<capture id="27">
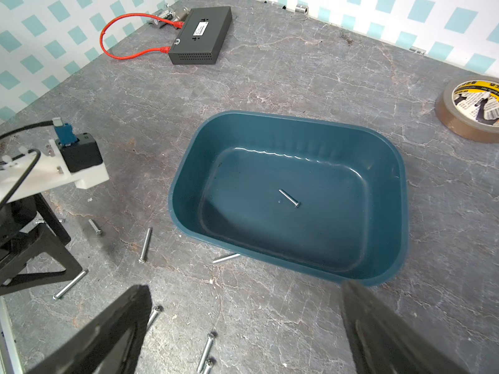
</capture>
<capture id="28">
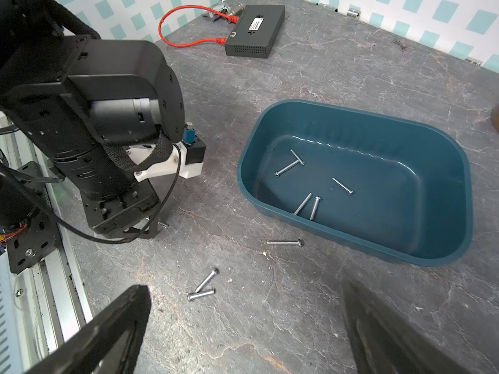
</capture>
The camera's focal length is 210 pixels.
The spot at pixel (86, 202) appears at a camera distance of 219 mm.
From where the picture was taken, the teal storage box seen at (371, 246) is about 209 mm away.
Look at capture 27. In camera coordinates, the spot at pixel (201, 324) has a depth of 244 mm.
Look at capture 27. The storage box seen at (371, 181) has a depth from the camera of 274 mm.
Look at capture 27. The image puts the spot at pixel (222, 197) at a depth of 304 mm.
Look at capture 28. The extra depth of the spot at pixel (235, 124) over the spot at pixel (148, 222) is 138 mm.
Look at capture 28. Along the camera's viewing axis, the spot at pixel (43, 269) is 315 mm out.
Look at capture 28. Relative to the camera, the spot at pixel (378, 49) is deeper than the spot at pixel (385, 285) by 180 mm.
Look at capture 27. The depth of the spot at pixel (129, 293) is 84 mm.
